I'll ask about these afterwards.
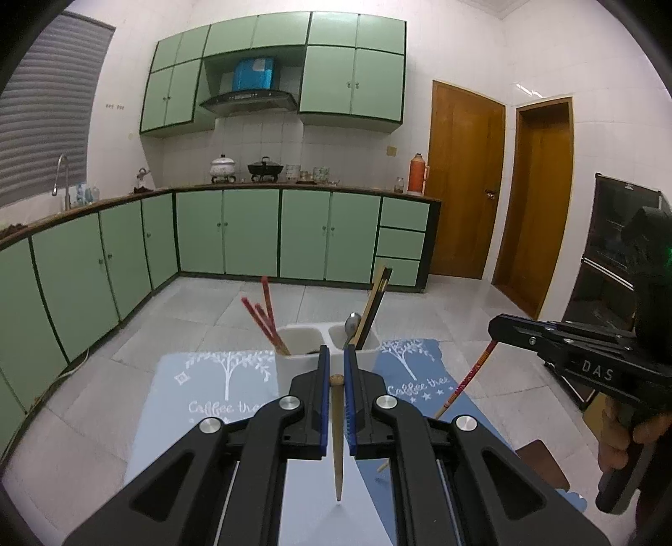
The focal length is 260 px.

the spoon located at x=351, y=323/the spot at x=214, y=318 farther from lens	spot at x=214, y=318
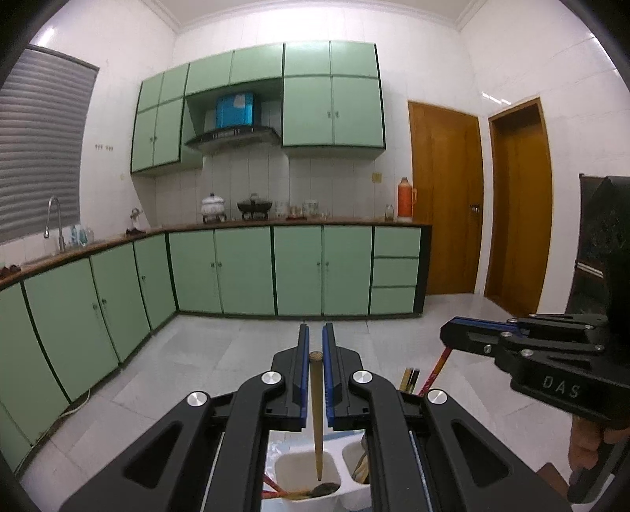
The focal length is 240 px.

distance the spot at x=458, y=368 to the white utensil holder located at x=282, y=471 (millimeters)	1397
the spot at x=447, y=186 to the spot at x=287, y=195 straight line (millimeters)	1622
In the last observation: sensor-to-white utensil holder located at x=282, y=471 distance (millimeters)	206
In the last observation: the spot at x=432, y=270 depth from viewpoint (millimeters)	2338
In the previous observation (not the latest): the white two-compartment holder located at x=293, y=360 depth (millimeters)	317
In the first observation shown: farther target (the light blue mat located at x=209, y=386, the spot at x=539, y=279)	spot at x=539, y=279
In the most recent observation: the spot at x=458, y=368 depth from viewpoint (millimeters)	1196
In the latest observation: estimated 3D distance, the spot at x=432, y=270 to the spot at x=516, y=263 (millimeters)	981
